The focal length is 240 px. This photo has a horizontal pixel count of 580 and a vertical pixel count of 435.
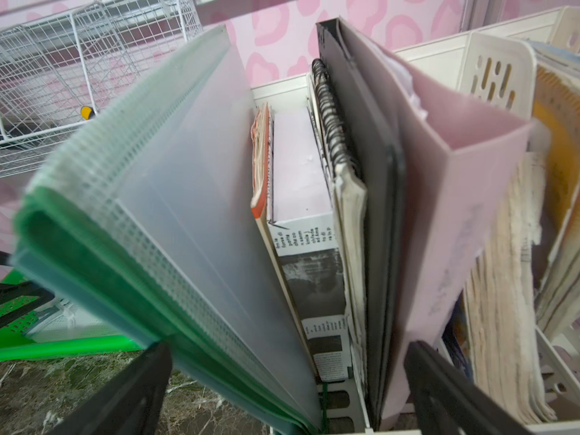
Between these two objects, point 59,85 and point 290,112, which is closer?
point 290,112

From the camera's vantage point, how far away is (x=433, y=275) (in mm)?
79

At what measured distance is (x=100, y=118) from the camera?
0.06 metres

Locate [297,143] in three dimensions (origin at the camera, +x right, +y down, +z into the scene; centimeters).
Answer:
(0.6, -5.8, 20.6)

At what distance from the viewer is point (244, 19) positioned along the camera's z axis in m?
0.36

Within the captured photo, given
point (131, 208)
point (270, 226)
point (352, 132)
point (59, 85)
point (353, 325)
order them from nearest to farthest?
point (131, 208), point (352, 132), point (270, 226), point (353, 325), point (59, 85)

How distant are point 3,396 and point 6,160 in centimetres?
35.5

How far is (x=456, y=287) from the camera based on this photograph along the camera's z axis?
0.293 feet

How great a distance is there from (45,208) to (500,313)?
0.827ft

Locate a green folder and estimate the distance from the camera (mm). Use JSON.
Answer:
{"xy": [165, 211], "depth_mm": 73}

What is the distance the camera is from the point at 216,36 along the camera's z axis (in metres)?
0.18

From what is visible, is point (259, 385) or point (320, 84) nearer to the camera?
point (259, 385)

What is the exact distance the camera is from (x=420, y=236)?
0.07m

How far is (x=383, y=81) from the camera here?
0.09 meters

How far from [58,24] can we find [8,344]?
1.510 ft

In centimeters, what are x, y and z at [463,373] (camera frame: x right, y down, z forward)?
(5.0, 4.2, 7.1)

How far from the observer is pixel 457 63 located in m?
0.26

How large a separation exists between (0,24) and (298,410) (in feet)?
1.90
